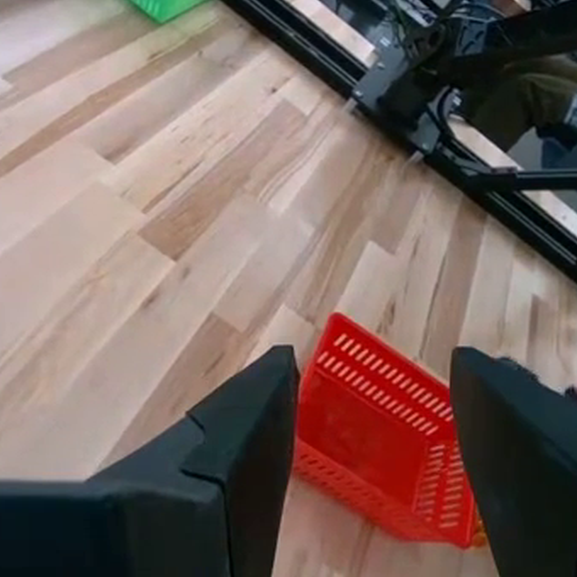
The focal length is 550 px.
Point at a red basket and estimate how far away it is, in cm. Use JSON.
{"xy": [379, 447], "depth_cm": 43.5}
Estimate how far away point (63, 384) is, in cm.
33.9
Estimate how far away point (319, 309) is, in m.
0.486
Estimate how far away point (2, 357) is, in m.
0.329
